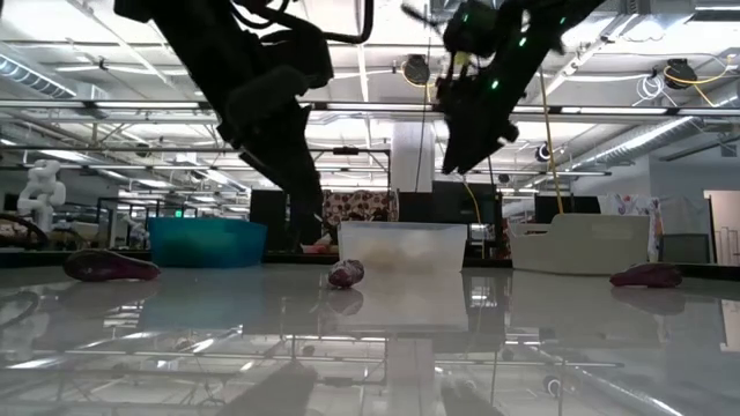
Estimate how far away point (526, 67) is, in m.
0.478
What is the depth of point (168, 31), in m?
0.290
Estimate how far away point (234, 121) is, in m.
0.238
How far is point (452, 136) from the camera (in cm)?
51.3
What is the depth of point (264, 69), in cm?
24.3
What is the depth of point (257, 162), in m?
0.369
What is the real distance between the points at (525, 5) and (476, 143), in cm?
17.6
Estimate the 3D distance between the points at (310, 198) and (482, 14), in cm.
36.7
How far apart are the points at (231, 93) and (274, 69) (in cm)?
3.1
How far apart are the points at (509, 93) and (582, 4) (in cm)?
12.9
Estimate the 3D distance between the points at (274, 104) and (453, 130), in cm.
31.9
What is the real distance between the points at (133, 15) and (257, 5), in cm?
10.1
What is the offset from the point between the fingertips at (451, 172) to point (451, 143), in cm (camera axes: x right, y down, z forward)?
-1.0, -3.6, -4.5
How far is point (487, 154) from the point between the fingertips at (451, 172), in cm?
5.9
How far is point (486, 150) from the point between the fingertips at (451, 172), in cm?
6.1
